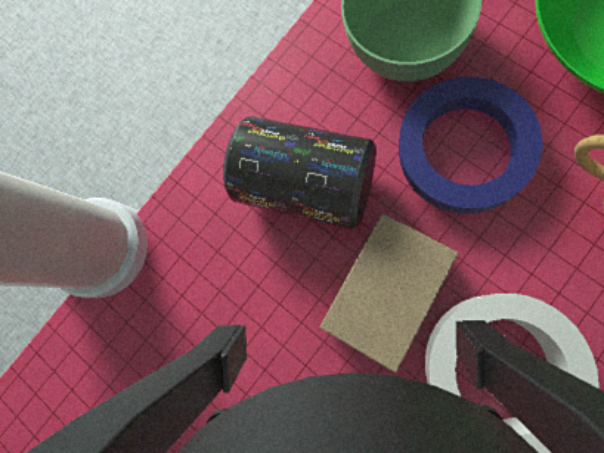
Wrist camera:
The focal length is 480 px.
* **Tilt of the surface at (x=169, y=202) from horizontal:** 0°
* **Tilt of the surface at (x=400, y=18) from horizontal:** 0°
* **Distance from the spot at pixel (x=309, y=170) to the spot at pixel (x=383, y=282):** 10.2cm
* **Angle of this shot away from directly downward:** 15°
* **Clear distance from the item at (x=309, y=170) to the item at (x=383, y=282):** 1.3cm
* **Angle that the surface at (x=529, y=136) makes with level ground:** 0°
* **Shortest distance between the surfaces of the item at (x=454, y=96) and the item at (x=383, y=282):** 3.2cm
